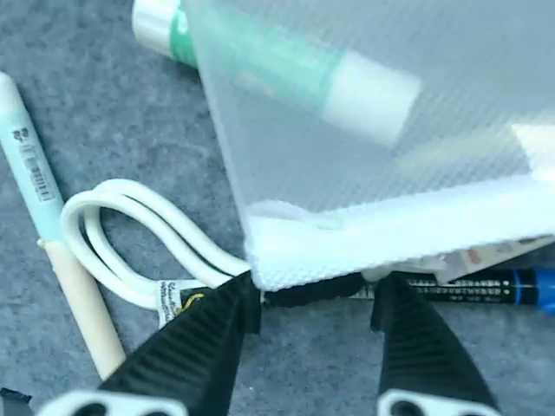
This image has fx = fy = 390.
**Which lies at a shorter distance from the camera: the spot at [141, 145] or the spot at [473, 108]?**
That would be the spot at [473, 108].

**Less than 40 cm from the camera: is that where the spot at [98, 354] is?**
yes

**How far away does the spot at [247, 100] sit from the point where this was shot?**
The depth is 12.5 cm.

